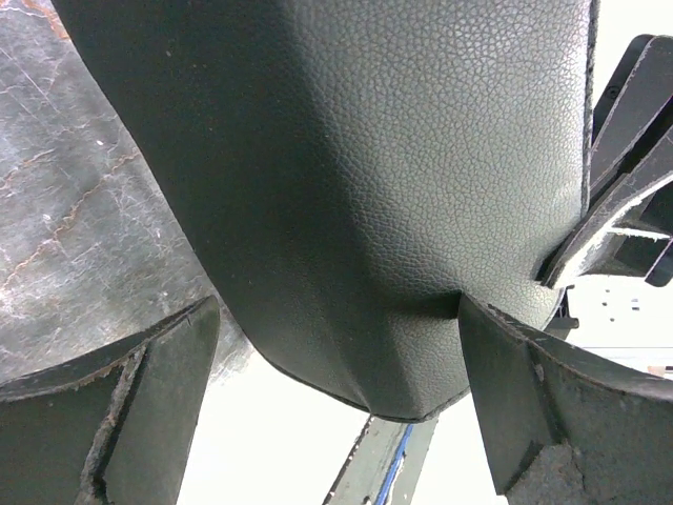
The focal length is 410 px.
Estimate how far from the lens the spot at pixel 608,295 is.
45.7 cm
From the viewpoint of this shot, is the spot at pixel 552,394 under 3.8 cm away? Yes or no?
No
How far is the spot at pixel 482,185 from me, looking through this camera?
12.5 cm
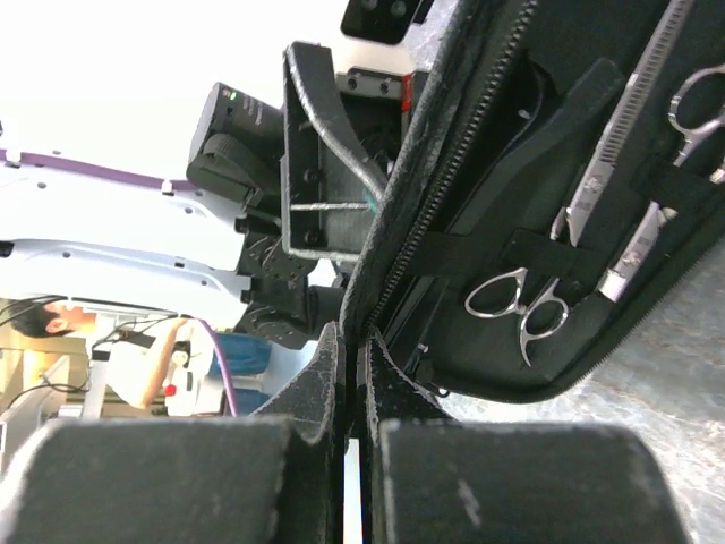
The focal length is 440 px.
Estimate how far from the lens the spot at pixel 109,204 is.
31.9 cm
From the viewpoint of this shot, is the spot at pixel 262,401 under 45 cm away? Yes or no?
No
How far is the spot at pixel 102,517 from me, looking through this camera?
3.0 cm
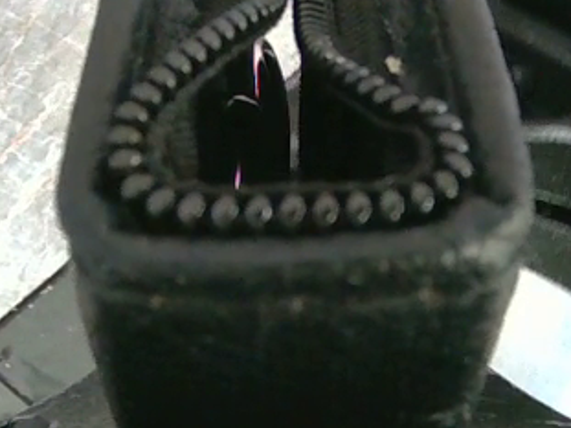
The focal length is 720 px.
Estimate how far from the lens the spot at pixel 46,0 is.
36.0 cm
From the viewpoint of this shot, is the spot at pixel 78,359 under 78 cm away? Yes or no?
Yes
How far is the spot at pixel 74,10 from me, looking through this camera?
36.8 cm
